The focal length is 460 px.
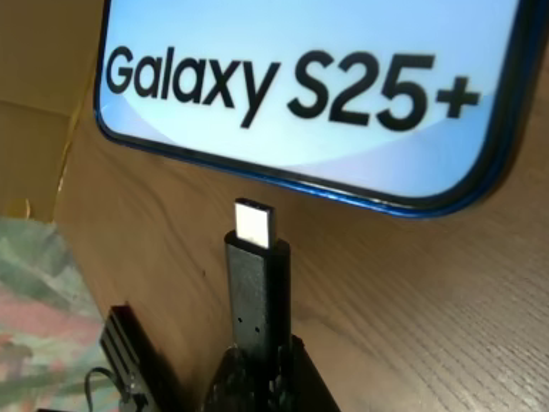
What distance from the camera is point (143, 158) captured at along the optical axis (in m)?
0.605

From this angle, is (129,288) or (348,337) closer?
(348,337)

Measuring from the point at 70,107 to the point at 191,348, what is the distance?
0.525m

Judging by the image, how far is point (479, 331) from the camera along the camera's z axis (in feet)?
0.889

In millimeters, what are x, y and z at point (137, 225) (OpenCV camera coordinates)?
(-179, 26, 597)

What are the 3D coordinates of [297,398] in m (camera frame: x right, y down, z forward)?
(0.003, 0.030, 0.072)

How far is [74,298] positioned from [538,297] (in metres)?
0.953

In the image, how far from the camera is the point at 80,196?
761 millimetres

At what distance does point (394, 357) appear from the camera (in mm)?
309

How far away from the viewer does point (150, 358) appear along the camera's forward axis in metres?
0.522

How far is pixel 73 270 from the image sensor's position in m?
0.953

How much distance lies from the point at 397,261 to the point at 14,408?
1088 millimetres

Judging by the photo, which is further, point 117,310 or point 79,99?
point 79,99

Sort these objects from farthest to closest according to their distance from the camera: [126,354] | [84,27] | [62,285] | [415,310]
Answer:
[62,285] → [84,27] → [126,354] → [415,310]

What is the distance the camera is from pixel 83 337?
106.0cm

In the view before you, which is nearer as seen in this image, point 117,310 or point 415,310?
point 415,310

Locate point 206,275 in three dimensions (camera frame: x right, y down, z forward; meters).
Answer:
(-0.071, 0.072, 0.474)

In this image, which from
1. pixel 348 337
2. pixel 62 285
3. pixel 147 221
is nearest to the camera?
pixel 348 337

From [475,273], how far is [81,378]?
1.100m

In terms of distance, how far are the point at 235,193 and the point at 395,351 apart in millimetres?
216

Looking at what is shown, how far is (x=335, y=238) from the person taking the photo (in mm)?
355

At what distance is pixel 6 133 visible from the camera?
749mm

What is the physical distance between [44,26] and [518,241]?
2.424 ft
